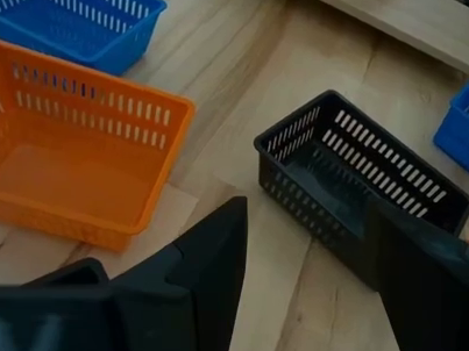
The off-center distance of the black basket at (361, 177) from the gripper centerline is 70 mm right.
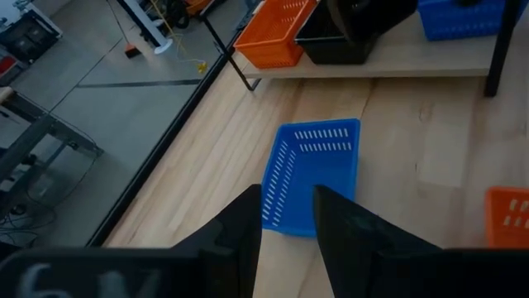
The off-center distance of the loose blue basket at (312, 175) from the gripper centerline is 55 mm right.
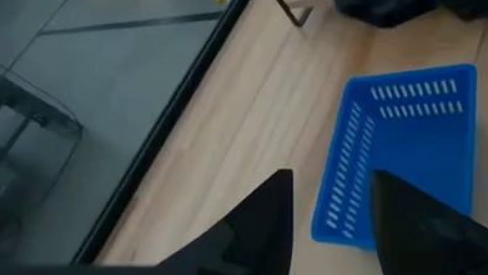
The off-center distance of the blue basket at (405, 153) from the gripper centerline is 85 mm right.
